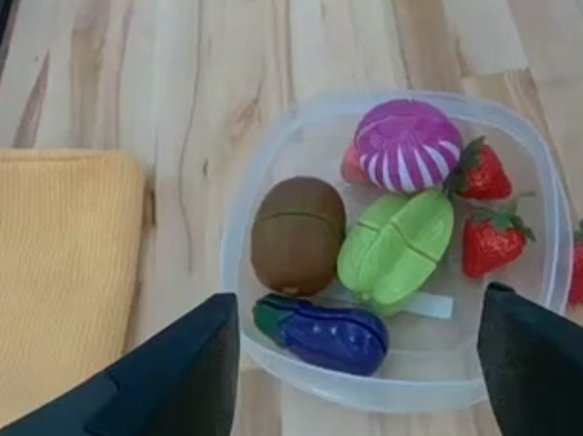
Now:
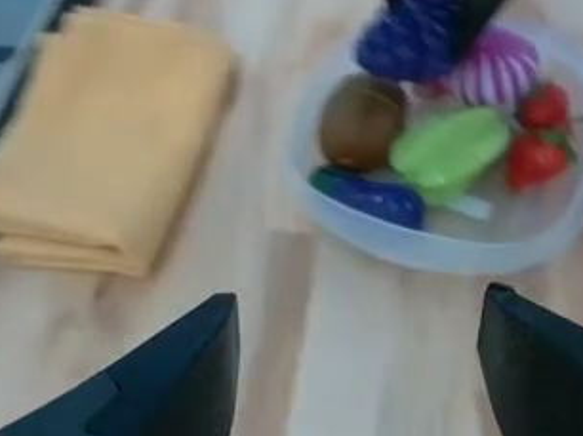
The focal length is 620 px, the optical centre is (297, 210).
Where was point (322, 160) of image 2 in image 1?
[265, 290]
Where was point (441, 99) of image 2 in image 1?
[373, 187]
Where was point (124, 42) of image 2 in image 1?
[19, 183]
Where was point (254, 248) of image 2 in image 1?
hidden
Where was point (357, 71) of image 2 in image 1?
[279, 172]
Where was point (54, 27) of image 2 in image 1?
out of view
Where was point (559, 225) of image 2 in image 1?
hidden
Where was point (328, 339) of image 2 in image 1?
out of view
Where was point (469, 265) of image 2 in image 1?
[446, 401]
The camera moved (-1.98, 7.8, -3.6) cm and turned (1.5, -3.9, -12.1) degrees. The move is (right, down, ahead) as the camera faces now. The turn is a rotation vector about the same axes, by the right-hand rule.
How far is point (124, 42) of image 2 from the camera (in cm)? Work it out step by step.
Same point in image 1: (19, 183)
Lens distortion: small
Without the rotation = (19, 183) rotated by (-1.5, 3.9, 12.1) degrees = (78, 148)
Shift in y = 148 - 42 = 106 px
Pixels from centre = 148 - 210 = -62 px
Depth = (focal length * move down - pixels from centre * move ahead) / shift = (620 * 7.8 - (-62) * (-3.6)) / 106 = (4836 - 223.2) / 106 = 4612.8 / 106 = 43.5 cm
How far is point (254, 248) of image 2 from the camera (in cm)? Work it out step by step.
Same point in image 1: hidden, so can't triangulate
Depth: about 37.4 cm
